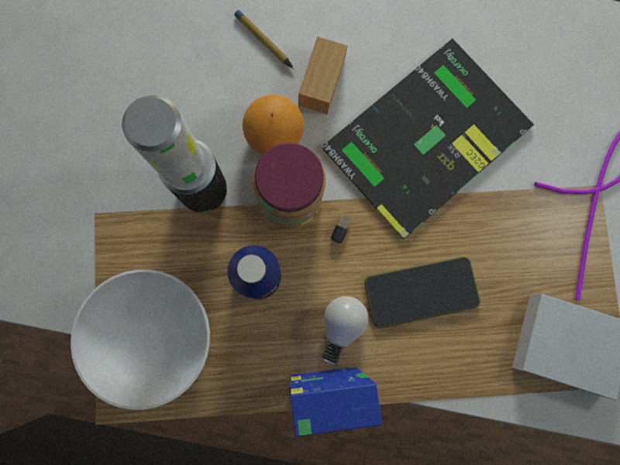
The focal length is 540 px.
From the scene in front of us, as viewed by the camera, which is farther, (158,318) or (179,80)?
(179,80)

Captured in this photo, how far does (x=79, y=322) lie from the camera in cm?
65.2

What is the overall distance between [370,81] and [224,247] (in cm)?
31.1

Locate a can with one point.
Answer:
(163,139)

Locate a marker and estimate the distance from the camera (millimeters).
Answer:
(263, 39), 754 millimeters

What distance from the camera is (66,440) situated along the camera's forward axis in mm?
1274

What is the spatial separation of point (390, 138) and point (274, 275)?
10.37 inches

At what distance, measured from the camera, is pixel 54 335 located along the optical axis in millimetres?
1504

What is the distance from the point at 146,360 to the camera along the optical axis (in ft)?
2.262

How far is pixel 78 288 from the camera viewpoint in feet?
2.313

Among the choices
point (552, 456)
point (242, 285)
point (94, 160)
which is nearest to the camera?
point (242, 285)

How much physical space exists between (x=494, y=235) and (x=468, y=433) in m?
0.970

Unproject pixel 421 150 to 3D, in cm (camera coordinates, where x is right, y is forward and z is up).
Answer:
(15.4, 73.8, 11.2)

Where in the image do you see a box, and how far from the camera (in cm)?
(570, 346), 67.9 cm

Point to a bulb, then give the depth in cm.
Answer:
(342, 325), 65.5 cm

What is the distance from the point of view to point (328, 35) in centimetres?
77.0

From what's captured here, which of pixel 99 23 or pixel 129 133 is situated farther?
pixel 99 23

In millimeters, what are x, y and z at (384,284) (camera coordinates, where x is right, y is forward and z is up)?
(98, 710, -69)

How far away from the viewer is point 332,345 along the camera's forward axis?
66.8 centimetres

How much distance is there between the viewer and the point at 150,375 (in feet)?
2.242

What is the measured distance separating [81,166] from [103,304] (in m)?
0.195
